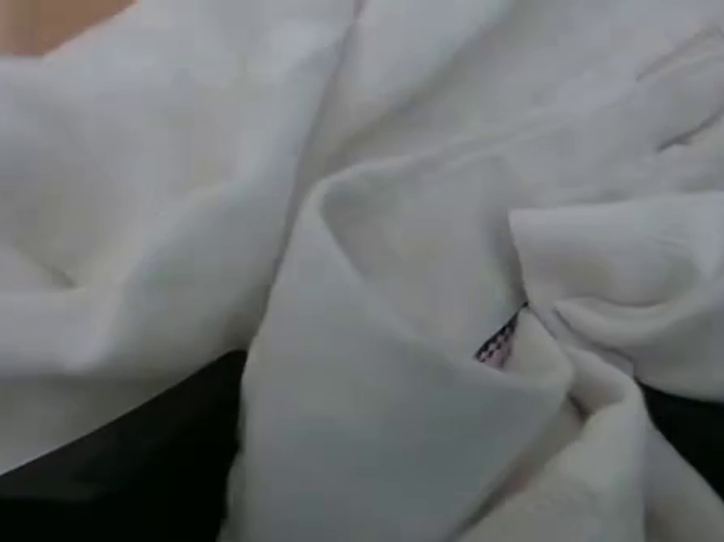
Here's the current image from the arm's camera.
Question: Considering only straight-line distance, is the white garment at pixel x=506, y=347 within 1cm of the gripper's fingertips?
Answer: no

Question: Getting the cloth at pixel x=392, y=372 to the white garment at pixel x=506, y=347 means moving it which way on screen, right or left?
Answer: right

